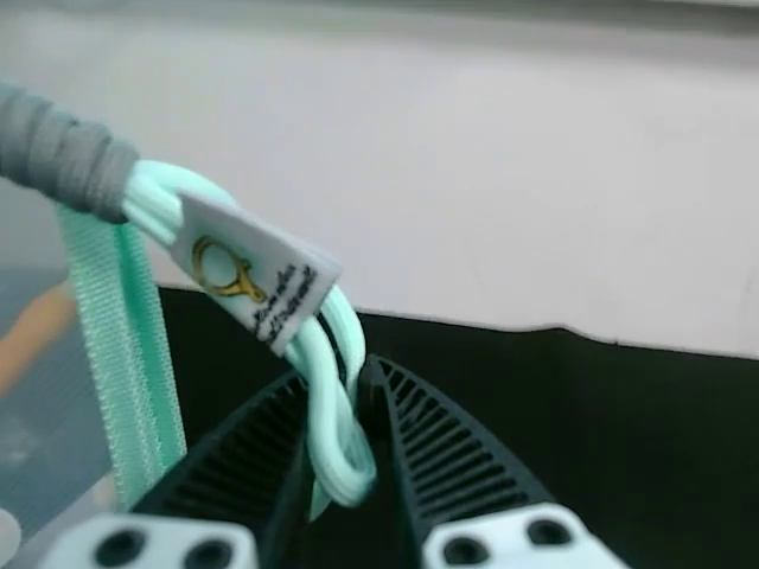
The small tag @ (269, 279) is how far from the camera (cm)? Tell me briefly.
Relative to the camera, the small tag @ (269, 279) sits at a depth of 10 centimetres.
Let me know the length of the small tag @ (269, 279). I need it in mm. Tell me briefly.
Based on the photo, the length of the small tag @ (269, 279) is estimated at 31 millimetres.
